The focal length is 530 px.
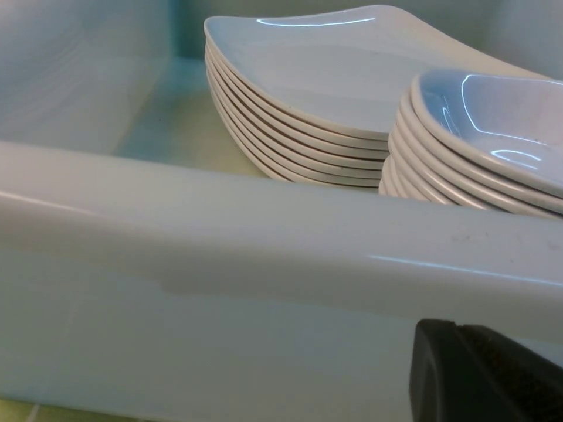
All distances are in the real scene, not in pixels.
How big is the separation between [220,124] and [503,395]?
40.5 centimetres

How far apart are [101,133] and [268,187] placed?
278mm

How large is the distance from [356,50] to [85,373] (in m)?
0.39

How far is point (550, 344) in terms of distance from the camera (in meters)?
0.12

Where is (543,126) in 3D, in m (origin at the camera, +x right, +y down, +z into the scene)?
(0.130, -0.042, 0.270)

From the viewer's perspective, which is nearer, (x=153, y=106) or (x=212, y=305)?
(x=212, y=305)

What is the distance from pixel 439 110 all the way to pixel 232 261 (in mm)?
180

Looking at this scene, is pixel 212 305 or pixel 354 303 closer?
pixel 354 303

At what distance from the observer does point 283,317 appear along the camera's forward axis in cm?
14.8

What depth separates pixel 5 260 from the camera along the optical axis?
0.15 metres

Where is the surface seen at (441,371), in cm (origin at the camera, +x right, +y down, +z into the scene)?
(2.8, 2.8, 9.3)

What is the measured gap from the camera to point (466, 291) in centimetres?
10.8

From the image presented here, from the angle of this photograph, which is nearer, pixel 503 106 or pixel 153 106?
pixel 503 106

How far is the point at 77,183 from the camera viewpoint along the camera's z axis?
0.378 ft

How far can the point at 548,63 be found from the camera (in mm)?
403

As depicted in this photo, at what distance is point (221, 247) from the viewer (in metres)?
0.11

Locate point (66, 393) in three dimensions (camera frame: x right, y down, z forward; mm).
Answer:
(-84, 71, 203)

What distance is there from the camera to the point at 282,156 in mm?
342

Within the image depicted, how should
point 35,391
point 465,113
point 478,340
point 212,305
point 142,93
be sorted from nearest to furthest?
point 478,340, point 212,305, point 35,391, point 465,113, point 142,93

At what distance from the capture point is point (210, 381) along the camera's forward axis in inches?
7.11

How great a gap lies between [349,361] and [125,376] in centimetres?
8.2

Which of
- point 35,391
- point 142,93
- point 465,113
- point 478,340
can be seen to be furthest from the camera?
point 142,93

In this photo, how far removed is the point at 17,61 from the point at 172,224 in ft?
0.57
